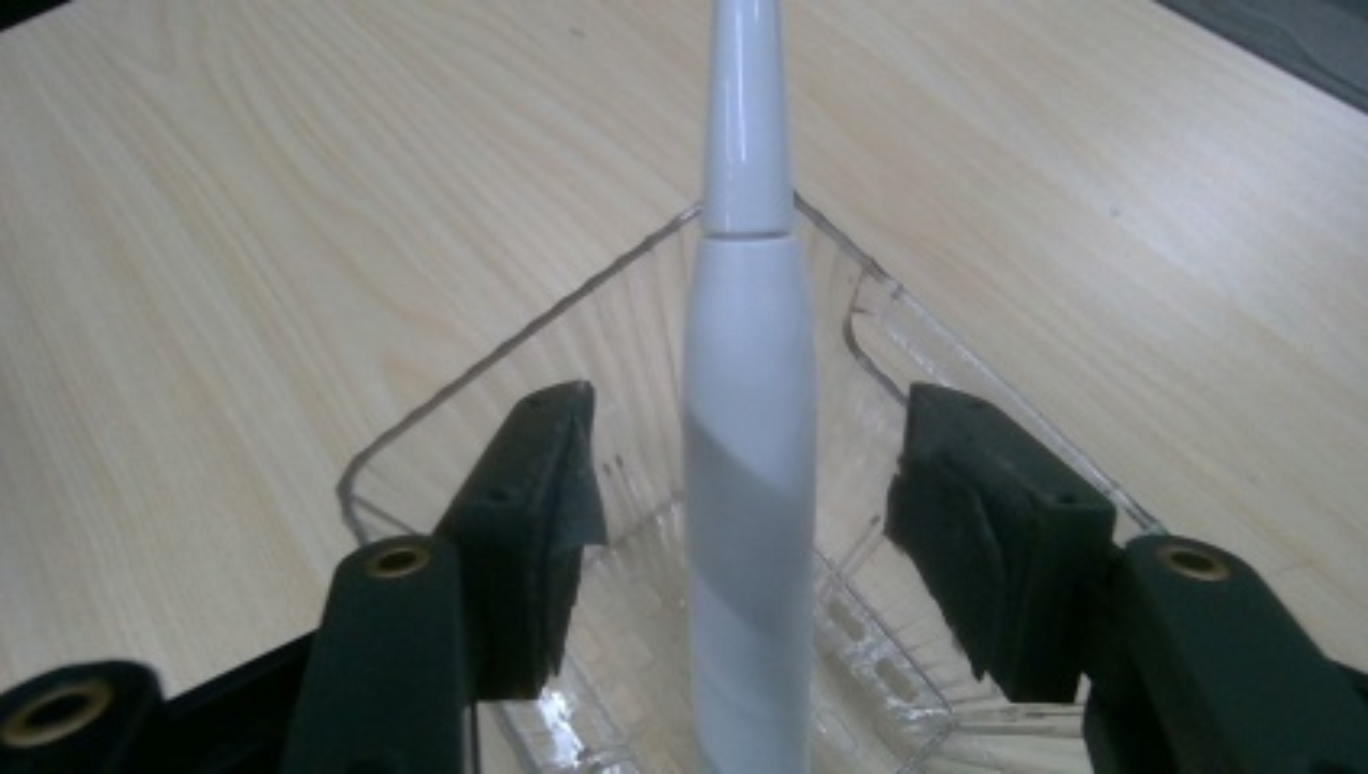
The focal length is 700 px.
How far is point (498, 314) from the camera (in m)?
0.25
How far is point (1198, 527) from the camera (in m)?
0.21
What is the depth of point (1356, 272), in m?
0.24
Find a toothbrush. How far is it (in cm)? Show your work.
Location: (746, 330)
Edge pixels: (685, 387), (814, 387)
Span in pixels = 814 - 685 = 129 px
Physical span ≈ 2.1 cm
Distance from the camera = focal length · physical span / span in pixels = 700 · 2.1 / 129 = 11.4 cm
